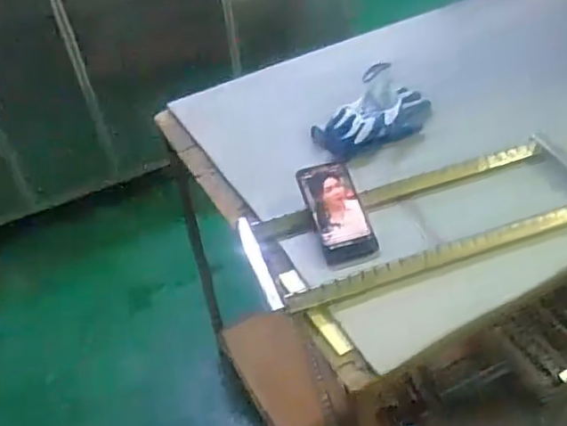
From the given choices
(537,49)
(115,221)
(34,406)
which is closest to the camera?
(537,49)

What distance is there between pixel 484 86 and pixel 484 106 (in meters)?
0.049

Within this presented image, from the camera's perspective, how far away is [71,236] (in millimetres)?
1813

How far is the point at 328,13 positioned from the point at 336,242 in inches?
73.00

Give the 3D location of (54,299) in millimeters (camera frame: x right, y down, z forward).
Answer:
(-669, 254, 1780)

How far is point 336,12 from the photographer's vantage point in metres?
2.492

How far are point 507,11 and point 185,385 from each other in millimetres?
1242

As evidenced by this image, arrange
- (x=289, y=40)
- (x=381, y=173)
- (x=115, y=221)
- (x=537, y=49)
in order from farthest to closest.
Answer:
(x=289, y=40) → (x=115, y=221) → (x=537, y=49) → (x=381, y=173)

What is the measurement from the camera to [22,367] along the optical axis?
166.1 centimetres

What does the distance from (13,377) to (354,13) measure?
6.006 feet

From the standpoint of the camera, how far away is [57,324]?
5.769ft

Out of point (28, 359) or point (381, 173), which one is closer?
point (381, 173)

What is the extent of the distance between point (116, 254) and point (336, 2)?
1.368 metres

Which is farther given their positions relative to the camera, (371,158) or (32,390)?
(32,390)

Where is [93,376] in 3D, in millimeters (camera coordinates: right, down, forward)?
(-523, 450, 1679)

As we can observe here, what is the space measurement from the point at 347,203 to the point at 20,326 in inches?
48.60

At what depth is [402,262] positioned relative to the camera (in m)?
0.825

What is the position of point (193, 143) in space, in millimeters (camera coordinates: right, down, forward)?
(-159, -122, 1078)

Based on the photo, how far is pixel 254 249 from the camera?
0.869 m

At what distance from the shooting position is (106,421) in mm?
1606

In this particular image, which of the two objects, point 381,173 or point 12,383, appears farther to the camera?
point 12,383

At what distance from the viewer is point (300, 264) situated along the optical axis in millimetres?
881

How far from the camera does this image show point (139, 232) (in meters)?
1.850
